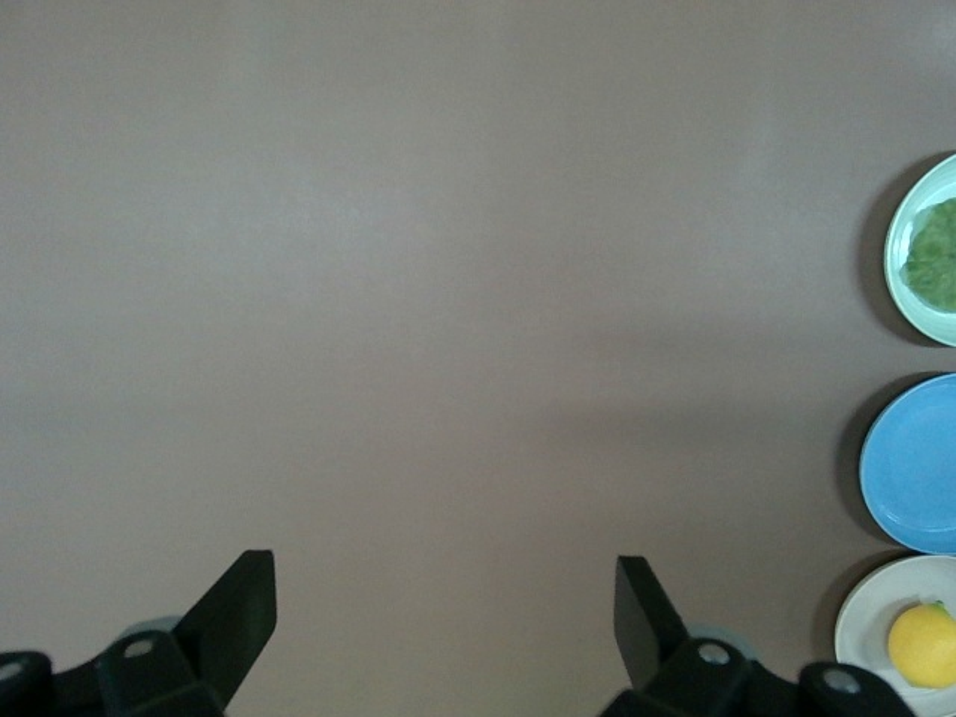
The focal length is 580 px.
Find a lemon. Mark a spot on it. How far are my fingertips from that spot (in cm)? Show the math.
Where the fingertips would meet: at (446, 583), depth ~ 16.4 cm
Lemon: at (922, 643), depth ~ 60.8 cm
Ahead = object depth - fingertip depth = 60.8 - 16.4 = 44.4 cm
Right of the fingertips ~ 47.5 cm
Down from the fingertips ~ 23.2 cm
Straight-line distance = sqrt(ahead**2 + right**2 + down**2) = sqrt(44.4**2 + 47.5**2 + 23.2**2) = 69.0 cm
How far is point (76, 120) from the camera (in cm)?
58.3
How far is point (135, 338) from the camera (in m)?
0.616
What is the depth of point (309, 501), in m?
0.640
